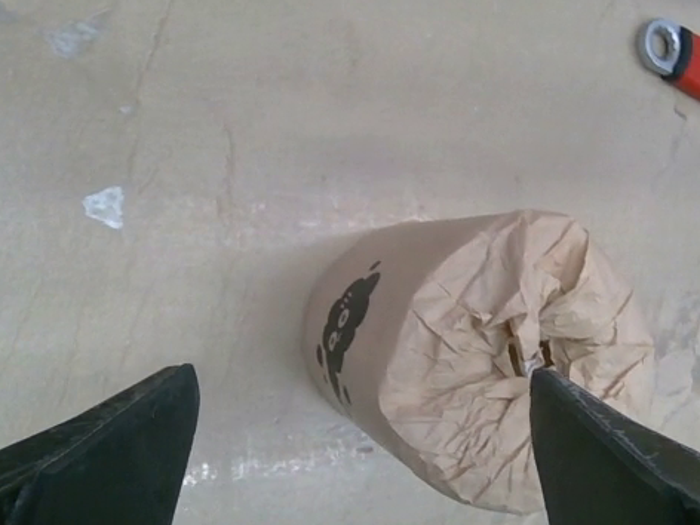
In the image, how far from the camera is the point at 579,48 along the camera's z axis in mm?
366

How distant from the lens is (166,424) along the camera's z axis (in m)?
0.13

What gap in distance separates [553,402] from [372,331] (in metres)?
0.10

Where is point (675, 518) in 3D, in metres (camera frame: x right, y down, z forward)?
(0.038, 0.030, 0.072)

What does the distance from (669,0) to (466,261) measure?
297 mm

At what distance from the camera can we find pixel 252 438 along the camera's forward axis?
0.30 meters

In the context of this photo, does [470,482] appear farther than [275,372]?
No

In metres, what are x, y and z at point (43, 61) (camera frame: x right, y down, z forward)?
(-0.123, -0.081, 0.267)

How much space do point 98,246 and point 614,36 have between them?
12.25 inches

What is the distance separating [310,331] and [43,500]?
21.0 cm

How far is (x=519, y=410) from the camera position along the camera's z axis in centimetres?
20.3

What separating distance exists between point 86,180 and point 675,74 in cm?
33.8

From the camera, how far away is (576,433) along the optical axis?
11.0 centimetres

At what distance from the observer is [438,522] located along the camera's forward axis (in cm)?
33.4

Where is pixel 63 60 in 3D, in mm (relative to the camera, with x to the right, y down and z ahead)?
(-116, -82, 269)

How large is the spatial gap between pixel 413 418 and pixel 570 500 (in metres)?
0.09

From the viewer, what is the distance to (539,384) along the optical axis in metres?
0.14

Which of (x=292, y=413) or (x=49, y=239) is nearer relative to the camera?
(x=49, y=239)

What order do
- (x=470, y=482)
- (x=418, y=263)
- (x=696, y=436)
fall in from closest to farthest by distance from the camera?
(x=470, y=482), (x=418, y=263), (x=696, y=436)

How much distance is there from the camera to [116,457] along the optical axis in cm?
10.7

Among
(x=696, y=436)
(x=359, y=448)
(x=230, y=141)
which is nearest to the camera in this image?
(x=230, y=141)

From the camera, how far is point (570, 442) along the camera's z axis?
0.11 metres

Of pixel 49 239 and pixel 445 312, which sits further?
pixel 49 239
